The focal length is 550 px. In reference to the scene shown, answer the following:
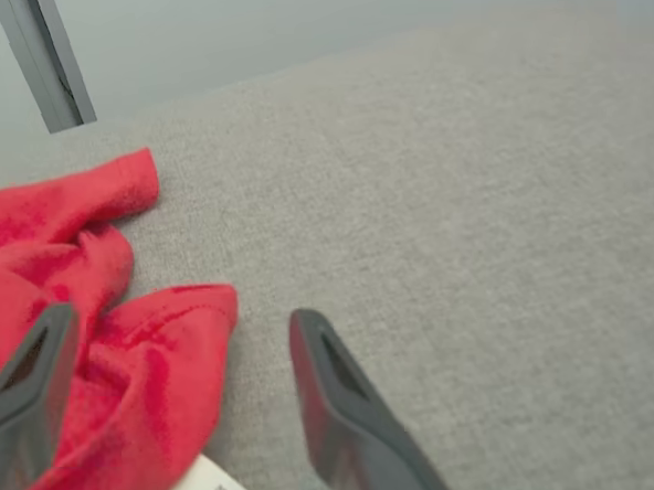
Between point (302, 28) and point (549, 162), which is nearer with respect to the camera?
point (549, 162)

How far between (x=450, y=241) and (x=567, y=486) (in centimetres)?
9.2

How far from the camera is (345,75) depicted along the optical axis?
1.159 ft

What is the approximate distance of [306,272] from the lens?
0.197 metres

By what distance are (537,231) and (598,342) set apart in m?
0.051

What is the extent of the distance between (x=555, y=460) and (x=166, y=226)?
16.1 cm

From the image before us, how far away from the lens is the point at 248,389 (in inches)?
6.19

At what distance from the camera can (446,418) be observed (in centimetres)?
15.0

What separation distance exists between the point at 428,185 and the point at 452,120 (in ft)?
0.196

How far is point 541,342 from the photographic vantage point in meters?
0.169

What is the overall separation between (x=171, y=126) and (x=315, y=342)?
26.0cm

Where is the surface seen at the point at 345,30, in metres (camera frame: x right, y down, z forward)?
(0.017, -0.251, 0.679)

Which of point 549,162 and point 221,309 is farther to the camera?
point 549,162

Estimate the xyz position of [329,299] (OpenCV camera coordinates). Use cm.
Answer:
(0.1, 1.8, 18.5)

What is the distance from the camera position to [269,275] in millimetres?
197

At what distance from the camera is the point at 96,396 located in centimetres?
13.7

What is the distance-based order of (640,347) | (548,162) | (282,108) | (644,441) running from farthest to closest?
1. (282,108)
2. (548,162)
3. (640,347)
4. (644,441)

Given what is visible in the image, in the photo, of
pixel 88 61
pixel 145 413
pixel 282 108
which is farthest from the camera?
pixel 88 61

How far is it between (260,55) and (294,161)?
1.469 feet

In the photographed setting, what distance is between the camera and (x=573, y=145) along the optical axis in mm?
254

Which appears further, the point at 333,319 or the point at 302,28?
the point at 302,28

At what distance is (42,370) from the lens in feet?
0.251

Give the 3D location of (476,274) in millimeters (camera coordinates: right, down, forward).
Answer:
(47, 10, 193)
